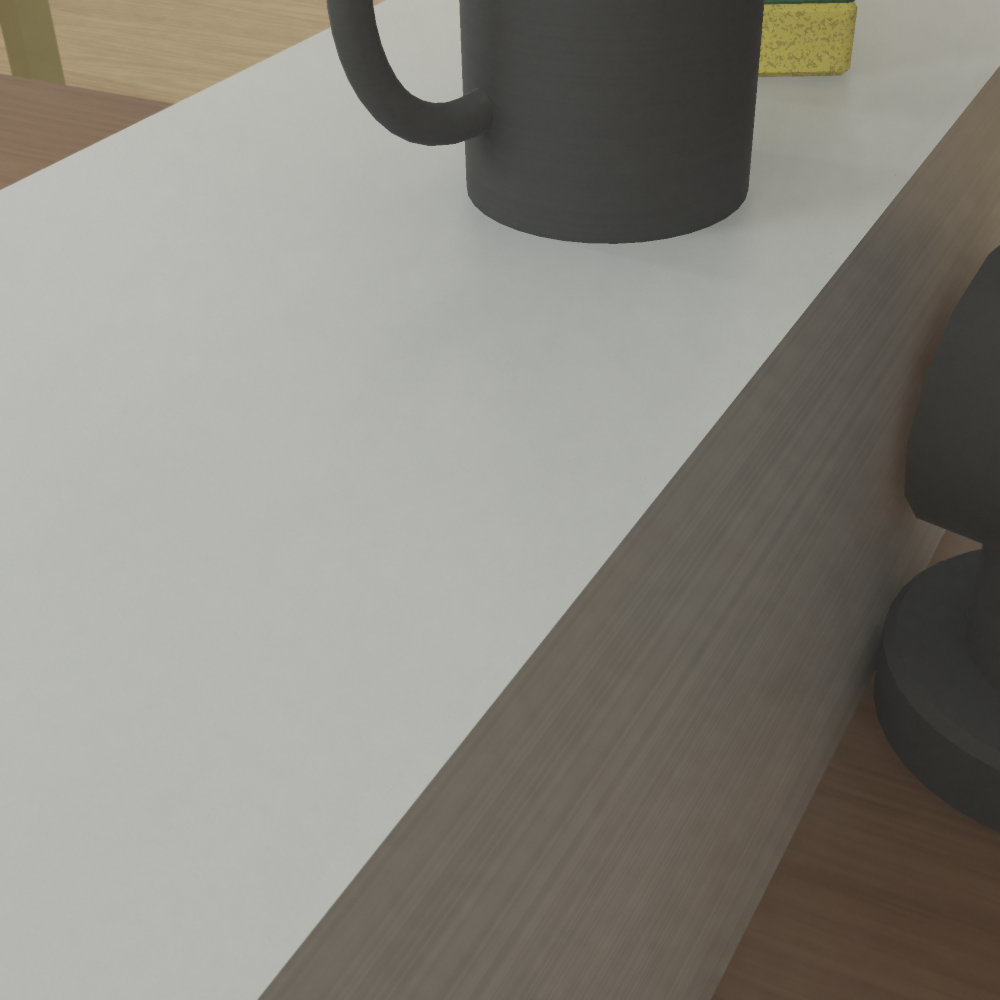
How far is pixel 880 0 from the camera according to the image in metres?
0.487

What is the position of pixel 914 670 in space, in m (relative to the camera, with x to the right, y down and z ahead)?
(0.146, 0.060, 0.496)

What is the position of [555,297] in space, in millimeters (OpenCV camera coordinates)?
(12, -45, 314)

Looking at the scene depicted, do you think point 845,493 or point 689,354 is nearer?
point 689,354

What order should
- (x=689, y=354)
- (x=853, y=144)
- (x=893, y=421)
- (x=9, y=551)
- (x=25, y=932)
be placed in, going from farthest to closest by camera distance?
1. (x=893, y=421)
2. (x=853, y=144)
3. (x=689, y=354)
4. (x=9, y=551)
5. (x=25, y=932)

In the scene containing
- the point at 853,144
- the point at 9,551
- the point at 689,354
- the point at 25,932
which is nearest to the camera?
the point at 25,932

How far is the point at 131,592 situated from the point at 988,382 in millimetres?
288

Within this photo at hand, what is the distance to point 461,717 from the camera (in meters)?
0.208

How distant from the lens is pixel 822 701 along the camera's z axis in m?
0.461

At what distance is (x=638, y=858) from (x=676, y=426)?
10.1 cm

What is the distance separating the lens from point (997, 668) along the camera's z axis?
1.585 ft

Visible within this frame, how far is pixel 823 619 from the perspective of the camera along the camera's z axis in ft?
1.390

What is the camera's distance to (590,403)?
278mm

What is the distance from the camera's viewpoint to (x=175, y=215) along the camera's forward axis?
355 mm

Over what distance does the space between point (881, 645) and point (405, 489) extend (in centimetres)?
31.5

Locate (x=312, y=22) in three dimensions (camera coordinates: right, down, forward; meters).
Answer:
(-0.497, -1.265, 3.725)

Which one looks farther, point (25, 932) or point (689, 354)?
point (689, 354)

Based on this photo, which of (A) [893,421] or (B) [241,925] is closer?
(B) [241,925]

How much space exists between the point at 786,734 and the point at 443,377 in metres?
0.191

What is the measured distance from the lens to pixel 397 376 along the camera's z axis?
0.288 metres

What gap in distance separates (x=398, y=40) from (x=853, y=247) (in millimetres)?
199

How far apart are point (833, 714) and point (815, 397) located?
184 millimetres

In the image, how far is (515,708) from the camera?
0.219 m
